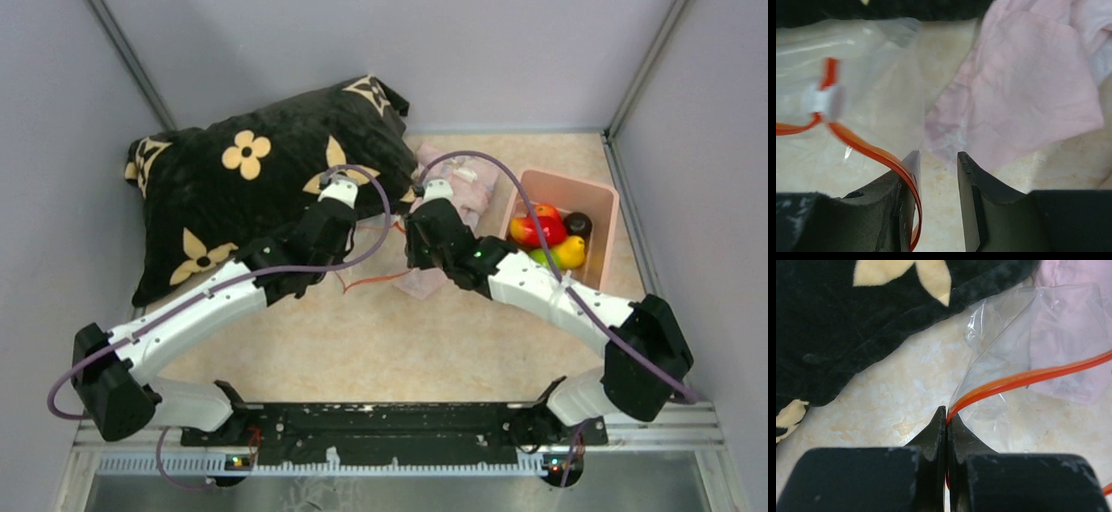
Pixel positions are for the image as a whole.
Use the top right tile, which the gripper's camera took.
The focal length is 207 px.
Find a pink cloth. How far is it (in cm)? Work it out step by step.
Position in the image: (1028, 89)
Edge pixels: (947, 86), (1097, 86)
Size in pixels = 1097 - 947 = 150 px
True size ~ 16.9 cm
Distance from the camera = focal length * true size / size in pixels = 207 * 16.9 / 150 = 23.3 cm
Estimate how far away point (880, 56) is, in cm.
30.7
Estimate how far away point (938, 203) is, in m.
0.291
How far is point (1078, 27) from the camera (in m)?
0.205
